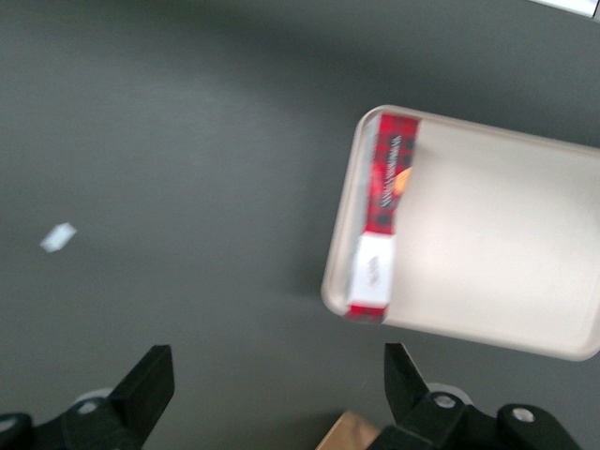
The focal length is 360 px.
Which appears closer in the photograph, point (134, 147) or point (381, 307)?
point (381, 307)

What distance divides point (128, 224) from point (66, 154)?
0.386 ft

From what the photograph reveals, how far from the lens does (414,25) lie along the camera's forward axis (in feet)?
1.44

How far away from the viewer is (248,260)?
0.48m

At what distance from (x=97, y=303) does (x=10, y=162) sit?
0.688 feet

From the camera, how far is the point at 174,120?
0.45 metres

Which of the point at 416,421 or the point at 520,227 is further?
the point at 520,227

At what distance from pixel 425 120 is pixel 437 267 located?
0.19 meters

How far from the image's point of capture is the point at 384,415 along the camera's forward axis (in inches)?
19.78

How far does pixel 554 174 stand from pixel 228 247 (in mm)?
428

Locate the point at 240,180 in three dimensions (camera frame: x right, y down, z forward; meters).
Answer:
(-0.079, -0.063, 0.464)

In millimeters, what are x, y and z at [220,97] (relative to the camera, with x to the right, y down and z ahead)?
(-102, -164, 450)

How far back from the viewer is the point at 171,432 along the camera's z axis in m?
0.51

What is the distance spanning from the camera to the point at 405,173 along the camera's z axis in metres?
0.36

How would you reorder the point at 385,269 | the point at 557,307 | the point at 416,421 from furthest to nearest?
the point at 557,307
the point at 385,269
the point at 416,421

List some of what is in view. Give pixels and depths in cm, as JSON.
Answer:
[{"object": "red cookie box", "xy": [384, 207], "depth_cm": 36.5}, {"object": "small white scrap", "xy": [59, 237], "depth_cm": 47.5}]

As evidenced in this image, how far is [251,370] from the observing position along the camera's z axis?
49.7 centimetres

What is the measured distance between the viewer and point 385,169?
36.1 cm
